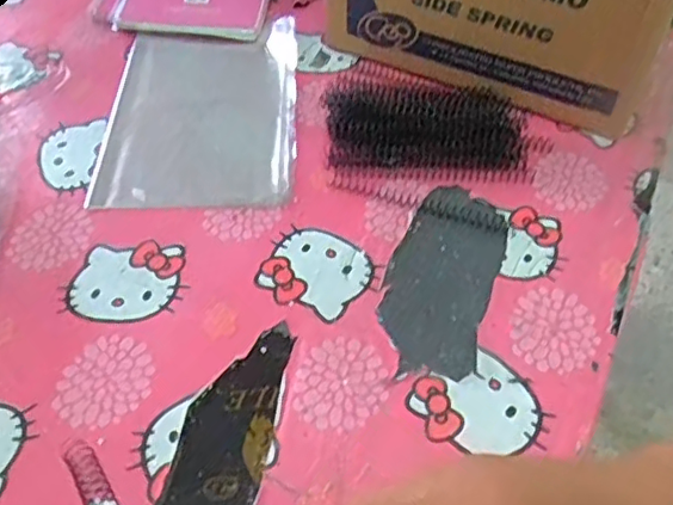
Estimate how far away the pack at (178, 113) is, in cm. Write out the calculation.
Endpoints: (97, 156), (295, 156)
True size ≈ 18.5 cm
Size in pixels = 295 - 97 = 198 px
Focal length ≈ 670 px
Distance = focal length · true size / size in pixels = 670 · 18.5 / 198 = 62.6 cm
